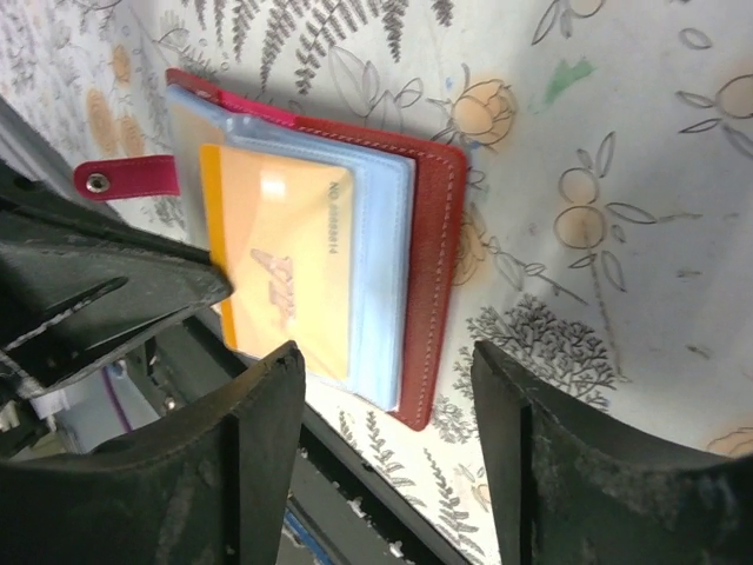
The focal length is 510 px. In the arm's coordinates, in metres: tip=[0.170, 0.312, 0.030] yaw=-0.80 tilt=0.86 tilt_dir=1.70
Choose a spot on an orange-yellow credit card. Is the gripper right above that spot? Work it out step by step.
Orange-yellow credit card: pixel (277, 197)
Spot straight below the gripper: (428, 328)
Error right in the image ~ -0.049 m
Error up in the image ~ 0.038 m
Image right, in the arm's axes = (cos(yaw), sin(yaw)) = (cos(-0.80), sin(-0.80)) = (0.697, -0.717)
Image up, in the arm's axes = (-sin(yaw), cos(yaw)) = (0.717, 0.697)
Move = error right * image right + error up * image up = -0.049 * (0.697, -0.717) + 0.038 * (0.717, 0.697) = (-0.007, 0.062) m
New position = tip + move = (0.170, 0.312) + (-0.007, 0.062) = (0.163, 0.374) m
Length of the move = sqrt((-0.007)**2 + 0.062**2) = 0.062 m
Lined up (within 0.02 m)? 0.062 >= 0.02, so no
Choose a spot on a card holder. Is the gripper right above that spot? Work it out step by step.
Card holder: pixel (380, 170)
Spot straight below the gripper: (428, 328)
Error right in the image ~ -0.012 m
Error up in the image ~ 0.049 m
Image right, in the arm's axes = (cos(yaw), sin(yaw)) = (cos(-0.80), sin(-0.80)) = (0.697, -0.717)
Image up, in the arm's axes = (-sin(yaw), cos(yaw)) = (0.717, 0.697)
Move = error right * image right + error up * image up = -0.012 * (0.697, -0.717) + 0.049 * (0.717, 0.697) = (0.027, 0.043) m
New position = tip + move = (0.170, 0.312) + (0.027, 0.043) = (0.197, 0.355) m
Length of the move = sqrt(0.027**2 + 0.043**2) = 0.051 m
Lined up (within 0.02 m)? 0.051 >= 0.02, so no
